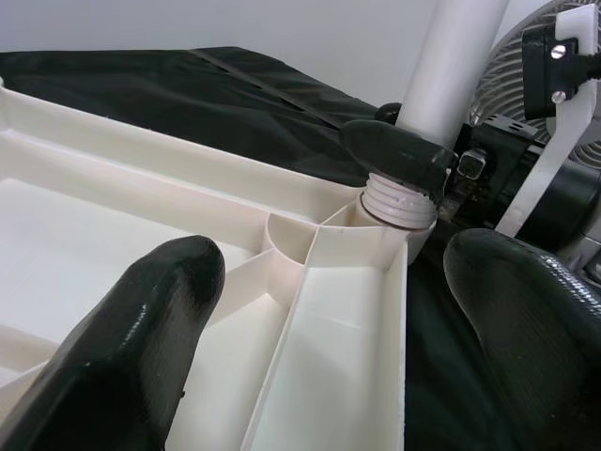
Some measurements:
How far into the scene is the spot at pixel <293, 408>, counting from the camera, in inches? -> Roughly 5.8 in.
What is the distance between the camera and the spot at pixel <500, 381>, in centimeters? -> Roughly 7.4 cm.
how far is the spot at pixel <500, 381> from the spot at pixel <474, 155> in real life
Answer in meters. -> About 0.128 m, straight-line.
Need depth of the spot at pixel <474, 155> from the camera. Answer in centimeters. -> Somewhere near 17.7 cm.
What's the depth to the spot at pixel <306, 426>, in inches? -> 5.6 in, roughly.
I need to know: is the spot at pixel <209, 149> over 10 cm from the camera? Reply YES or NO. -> YES
